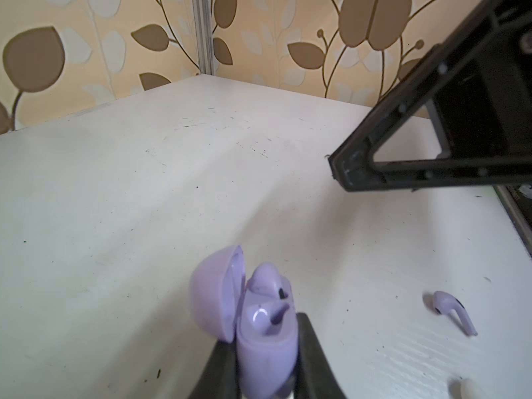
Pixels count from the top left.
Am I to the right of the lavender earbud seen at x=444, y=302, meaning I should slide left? no
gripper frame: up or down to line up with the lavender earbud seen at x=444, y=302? In the gripper's own frame, the vertical direction toward the lavender earbud seen at x=444, y=302 is down.
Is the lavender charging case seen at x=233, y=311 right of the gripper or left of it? For the lavender charging case seen at x=233, y=311, it's left.
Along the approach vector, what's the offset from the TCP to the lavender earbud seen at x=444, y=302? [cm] About 5.6 centimeters along the axis.
